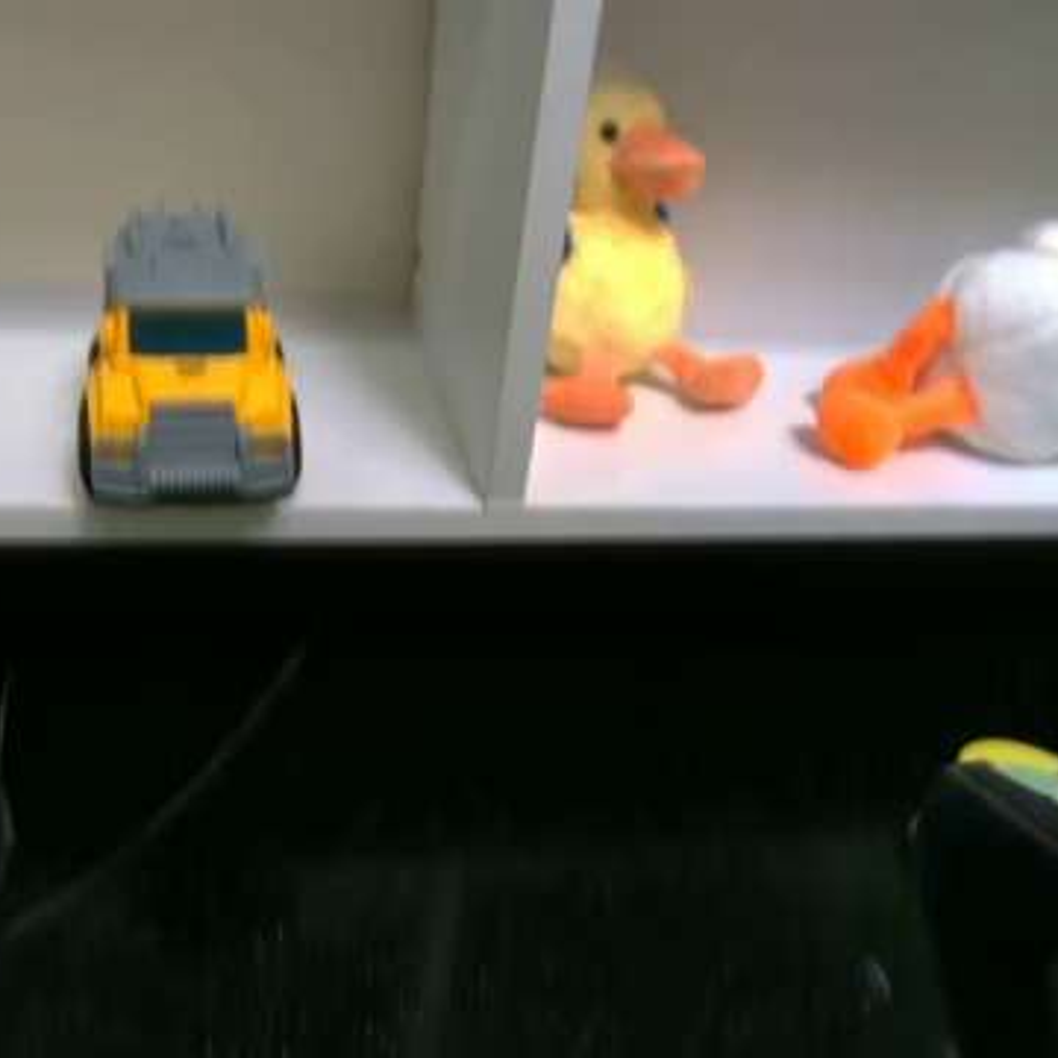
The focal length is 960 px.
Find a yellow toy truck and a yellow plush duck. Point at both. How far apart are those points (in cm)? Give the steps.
Yellow toy truck: at (189, 392), depth ≈ 26.1 cm
Yellow plush duck: at (630, 263), depth ≈ 35.3 cm
Offset in the image plane ≈ 15.5 cm
Depth offset = 35.3 − 26.1 = 9.2 cm
Straight-line distance = √(offset in the image plane² + depth offset²) = √(15.5² + 9.2²) = 18.0 cm
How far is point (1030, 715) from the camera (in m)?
0.386
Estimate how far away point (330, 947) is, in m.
0.270
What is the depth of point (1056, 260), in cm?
33.5
